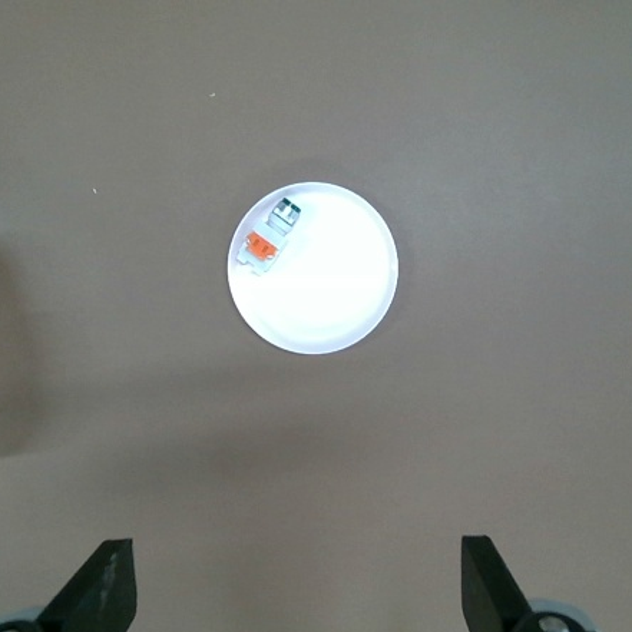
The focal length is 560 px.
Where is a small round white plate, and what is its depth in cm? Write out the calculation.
Pixel: (326, 293)
Opposite edges: (313, 182), (313, 353)
Span in pixels = 353 - 182 = 171 px
True span ~ 18.5 cm
Distance = focal length * true span / span in pixels = 560 * 18.5 / 171 = 60.6 cm
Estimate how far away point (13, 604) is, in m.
0.678
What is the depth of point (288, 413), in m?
0.639
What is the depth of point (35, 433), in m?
0.649
